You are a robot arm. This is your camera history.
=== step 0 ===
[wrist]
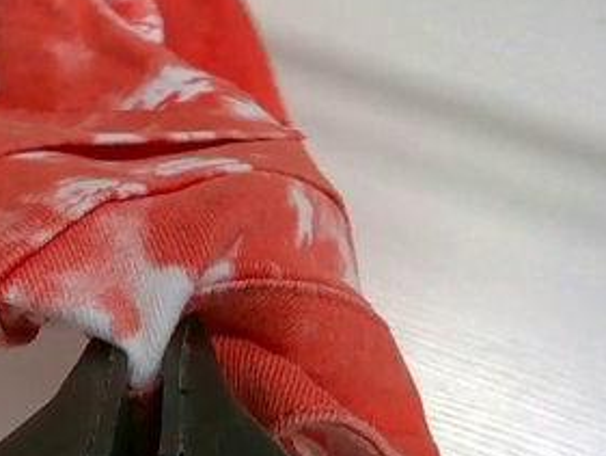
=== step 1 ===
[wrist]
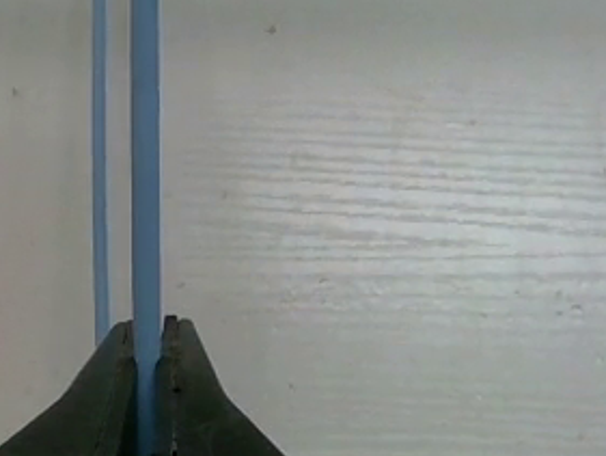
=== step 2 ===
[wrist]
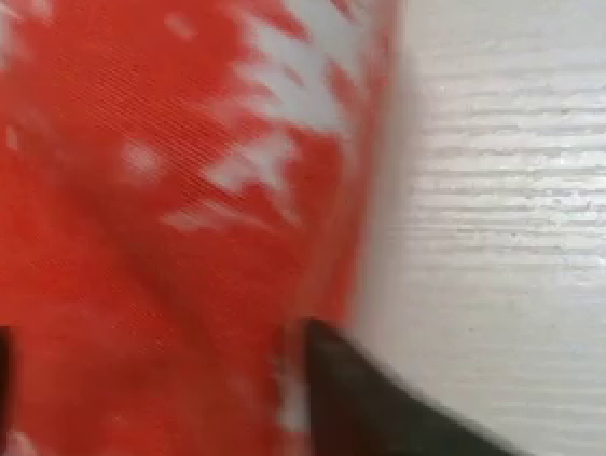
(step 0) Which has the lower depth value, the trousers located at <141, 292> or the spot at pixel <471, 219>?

trousers located at <141, 292>

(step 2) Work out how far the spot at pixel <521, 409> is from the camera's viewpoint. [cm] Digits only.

20.4

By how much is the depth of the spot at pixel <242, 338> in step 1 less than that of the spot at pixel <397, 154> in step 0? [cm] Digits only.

27.1

